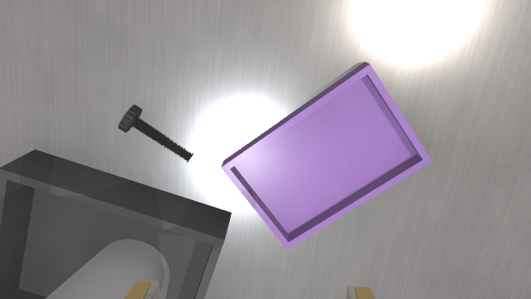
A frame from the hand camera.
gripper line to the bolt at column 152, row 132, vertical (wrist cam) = 26 millimetres up
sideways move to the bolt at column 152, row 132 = 75 millimetres to the left
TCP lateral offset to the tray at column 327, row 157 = 43 millimetres to the right
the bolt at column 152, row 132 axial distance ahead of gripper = 124 millimetres
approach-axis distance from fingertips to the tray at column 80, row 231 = 132 millimetres
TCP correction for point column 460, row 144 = 133 millimetres to the right, 16 millimetres up
